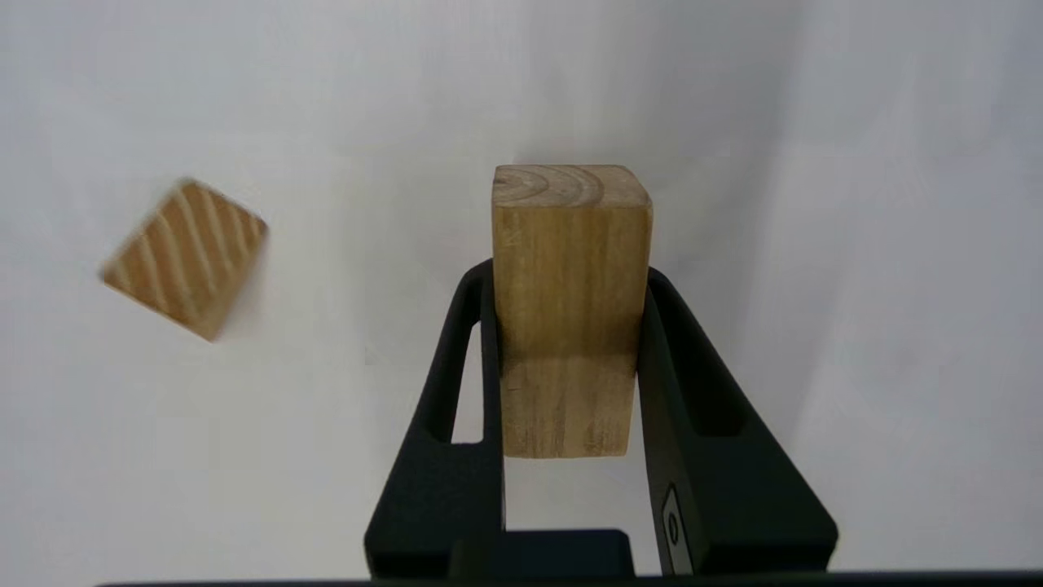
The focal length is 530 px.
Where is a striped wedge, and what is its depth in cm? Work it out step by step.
Pixel: (183, 258)
Endpoints: (155, 311), (220, 193)
Span in pixels = √((220 − 155)² + (311 − 193)²) = 135 px
Real span ≈ 3.6 cm
Distance from the camera = focal length × real span / span in pixels = 530 × 3.6 / 135 = 14.1 cm
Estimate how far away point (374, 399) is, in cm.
17.7
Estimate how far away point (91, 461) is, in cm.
19.8
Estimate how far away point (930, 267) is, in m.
0.145
